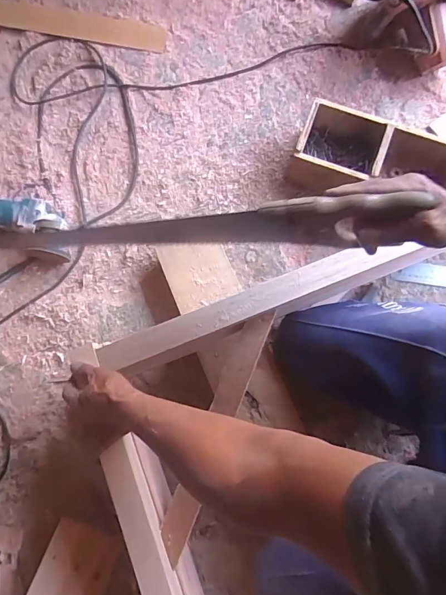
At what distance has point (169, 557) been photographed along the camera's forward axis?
21.89 inches

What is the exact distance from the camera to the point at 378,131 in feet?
2.418

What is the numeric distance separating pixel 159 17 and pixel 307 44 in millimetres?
338

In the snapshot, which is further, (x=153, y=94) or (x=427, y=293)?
(x=153, y=94)

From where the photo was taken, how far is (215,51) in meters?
0.851

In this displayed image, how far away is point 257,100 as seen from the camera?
831 millimetres

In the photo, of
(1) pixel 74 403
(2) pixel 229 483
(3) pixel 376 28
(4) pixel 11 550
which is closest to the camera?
(2) pixel 229 483

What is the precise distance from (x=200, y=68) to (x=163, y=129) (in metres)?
0.166

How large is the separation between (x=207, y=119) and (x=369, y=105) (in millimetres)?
344

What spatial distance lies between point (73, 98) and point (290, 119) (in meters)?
0.474

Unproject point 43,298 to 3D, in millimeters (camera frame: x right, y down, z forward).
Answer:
(-358, 1, 767)

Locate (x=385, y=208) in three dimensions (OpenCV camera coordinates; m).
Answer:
(0.165, -0.091, 0.396)

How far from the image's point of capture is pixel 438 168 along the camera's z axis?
29.01 inches

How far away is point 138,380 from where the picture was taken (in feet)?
2.456

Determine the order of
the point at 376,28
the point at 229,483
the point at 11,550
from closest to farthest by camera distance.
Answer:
1. the point at 229,483
2. the point at 11,550
3. the point at 376,28

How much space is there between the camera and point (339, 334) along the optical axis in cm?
59.9

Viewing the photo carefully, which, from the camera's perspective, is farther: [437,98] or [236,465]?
[437,98]

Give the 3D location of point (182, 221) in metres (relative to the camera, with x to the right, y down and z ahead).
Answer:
(-0.046, -0.086, 0.434)

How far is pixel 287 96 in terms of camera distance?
2.719 ft

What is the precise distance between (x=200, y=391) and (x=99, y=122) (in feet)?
1.986

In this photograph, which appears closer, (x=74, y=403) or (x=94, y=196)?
(x=74, y=403)

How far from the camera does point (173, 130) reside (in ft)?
2.706

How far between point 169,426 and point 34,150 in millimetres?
700
